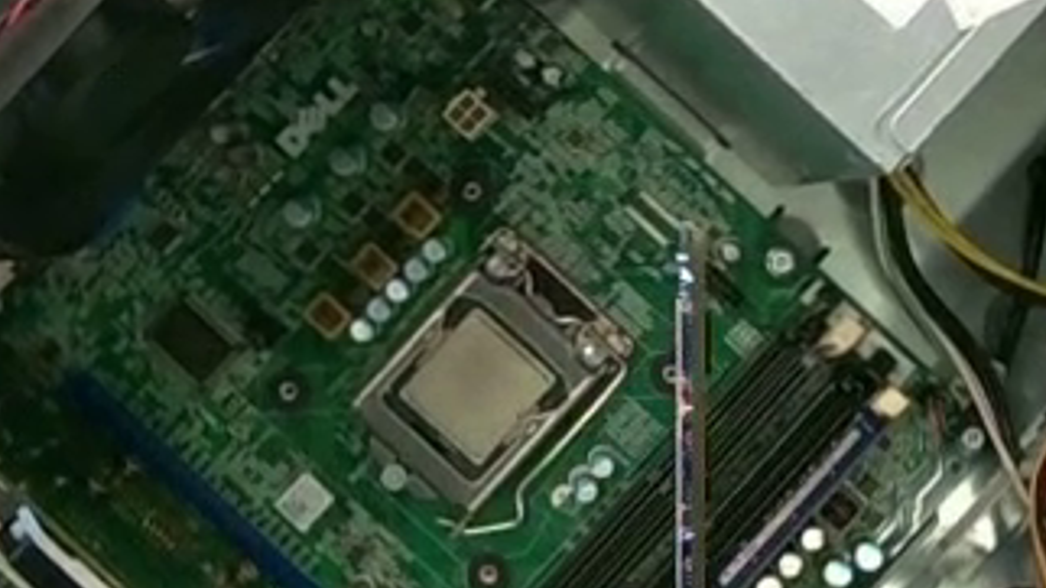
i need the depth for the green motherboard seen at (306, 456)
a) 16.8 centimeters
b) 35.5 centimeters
b
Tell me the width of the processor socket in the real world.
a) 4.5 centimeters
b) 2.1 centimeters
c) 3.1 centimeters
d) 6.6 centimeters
d
